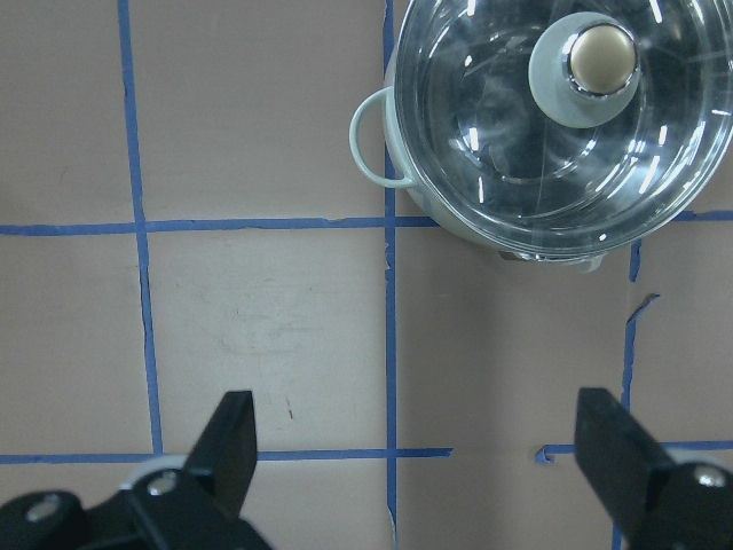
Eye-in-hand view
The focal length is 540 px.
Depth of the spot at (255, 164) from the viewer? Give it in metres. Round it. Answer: 0.50 metres
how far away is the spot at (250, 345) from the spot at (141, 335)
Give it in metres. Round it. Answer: 0.11 metres
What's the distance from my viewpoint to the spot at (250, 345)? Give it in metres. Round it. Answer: 0.53 metres
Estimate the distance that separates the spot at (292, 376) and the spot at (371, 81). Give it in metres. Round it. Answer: 0.29 metres
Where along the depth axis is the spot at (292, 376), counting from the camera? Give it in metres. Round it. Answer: 0.54 metres
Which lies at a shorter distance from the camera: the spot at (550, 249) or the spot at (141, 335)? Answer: The spot at (550, 249)
